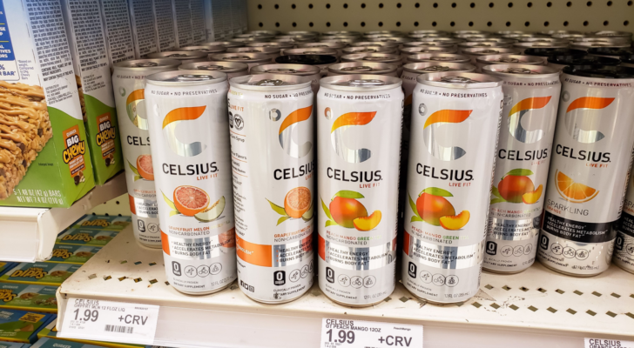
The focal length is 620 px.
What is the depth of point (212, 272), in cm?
45.4
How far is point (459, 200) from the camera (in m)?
0.410
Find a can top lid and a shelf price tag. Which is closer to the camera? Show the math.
Can top lid: at (360, 82), depth ≈ 41.0 cm
Shelf price tag: at (109, 321), depth ≈ 45.6 cm
Depths: 41.0 < 45.6
Answer: can top lid
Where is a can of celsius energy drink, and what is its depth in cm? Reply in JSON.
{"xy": [358, 186], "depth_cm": 40.4}
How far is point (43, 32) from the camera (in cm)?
40.4
